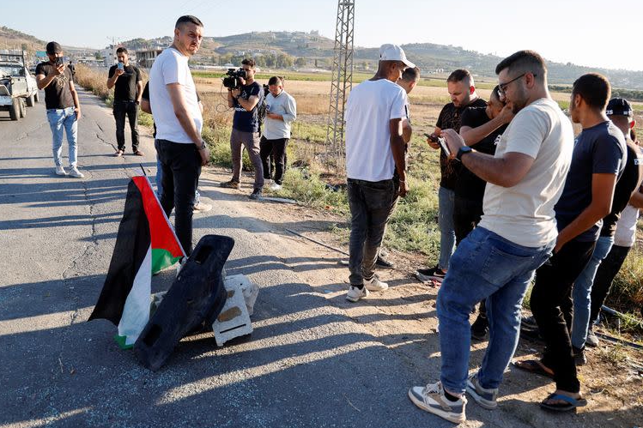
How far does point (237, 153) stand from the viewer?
311 inches

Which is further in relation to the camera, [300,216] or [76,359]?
[300,216]

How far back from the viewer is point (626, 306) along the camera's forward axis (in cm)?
493

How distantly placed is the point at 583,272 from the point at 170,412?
10.3 feet

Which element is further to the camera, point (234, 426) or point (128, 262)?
point (128, 262)

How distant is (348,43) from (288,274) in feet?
39.3

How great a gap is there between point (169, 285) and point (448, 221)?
286cm

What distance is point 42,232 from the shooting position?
5.27 m

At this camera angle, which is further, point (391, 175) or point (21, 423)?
point (391, 175)

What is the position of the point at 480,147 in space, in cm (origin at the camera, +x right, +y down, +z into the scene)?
(137, -57, 380)

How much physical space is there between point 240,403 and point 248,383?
0.60ft

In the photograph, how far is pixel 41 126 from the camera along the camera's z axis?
13.4 m

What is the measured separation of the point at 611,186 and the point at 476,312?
1975mm

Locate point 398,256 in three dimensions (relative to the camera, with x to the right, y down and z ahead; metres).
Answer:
(1.01, 0.55, 5.76)

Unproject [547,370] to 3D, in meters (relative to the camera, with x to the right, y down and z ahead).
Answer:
(1.69, 1.17, 3.32)

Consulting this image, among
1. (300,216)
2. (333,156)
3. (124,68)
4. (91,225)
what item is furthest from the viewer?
(333,156)

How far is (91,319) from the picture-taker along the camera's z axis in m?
3.17

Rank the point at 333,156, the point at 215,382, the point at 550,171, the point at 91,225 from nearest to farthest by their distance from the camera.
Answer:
the point at 550,171 < the point at 215,382 < the point at 91,225 < the point at 333,156

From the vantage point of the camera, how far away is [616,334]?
4195 millimetres

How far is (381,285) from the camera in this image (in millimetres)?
4538

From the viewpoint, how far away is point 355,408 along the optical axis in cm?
271

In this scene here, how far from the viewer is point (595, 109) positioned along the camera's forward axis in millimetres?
2856

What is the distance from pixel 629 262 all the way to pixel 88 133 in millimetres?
12557
